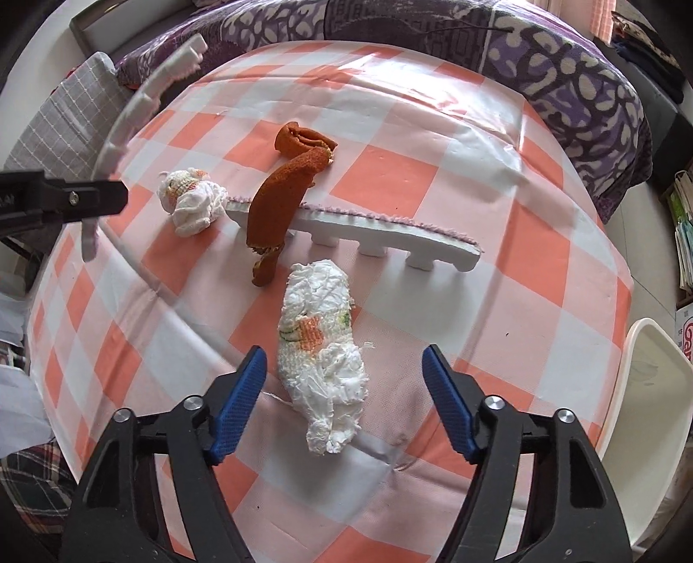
Could you figure out which of the spot at (x=359, y=150) and the spot at (x=315, y=408) is farther away? -> the spot at (x=359, y=150)
Tell me: the spot at (x=299, y=168) or the spot at (x=436, y=260), which is nearer the camera? -> the spot at (x=299, y=168)
Estimate, in the real 3D scene, the distance from the spot at (x=299, y=168) to the spot at (x=498, y=357). -> 14.1 cm
Now find how far the spot at (x=436, y=260) is from the spot at (x=359, y=150). -> 10.0 cm
The spot at (x=432, y=273) is how far from the camera? -> 14.2 cm
What depth does the camera see the spot at (x=498, y=357) at? -> 12.2 cm
